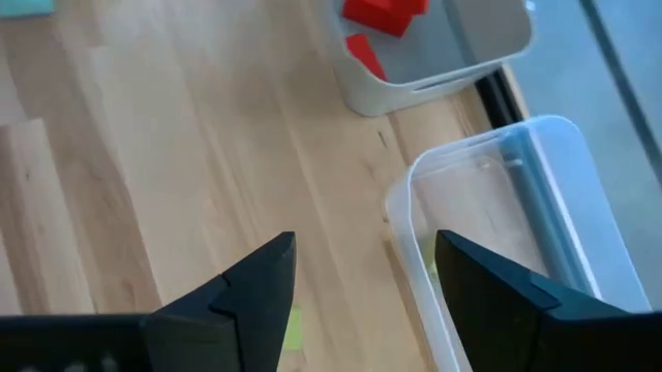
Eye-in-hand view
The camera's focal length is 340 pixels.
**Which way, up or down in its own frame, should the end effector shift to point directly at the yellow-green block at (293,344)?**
Go down.

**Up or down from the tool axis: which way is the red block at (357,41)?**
It's up in the gripper's frame.

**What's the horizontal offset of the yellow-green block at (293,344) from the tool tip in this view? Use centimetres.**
About 5 centimetres left.

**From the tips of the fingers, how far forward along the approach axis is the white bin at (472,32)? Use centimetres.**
Approx. 25 centimetres.

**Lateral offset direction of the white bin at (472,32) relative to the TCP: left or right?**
The white bin at (472,32)? right.

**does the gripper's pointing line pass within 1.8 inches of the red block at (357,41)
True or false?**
false

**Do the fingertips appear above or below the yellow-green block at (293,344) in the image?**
The fingertips appear above the yellow-green block at (293,344) in the image.

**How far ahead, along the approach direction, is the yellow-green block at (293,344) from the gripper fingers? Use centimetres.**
11 centimetres forward.

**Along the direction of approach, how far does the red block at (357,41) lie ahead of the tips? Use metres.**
Roughly 0.23 metres.

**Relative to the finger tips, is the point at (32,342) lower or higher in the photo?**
In the photo, the point at (32,342) appears lower than the finger tips.

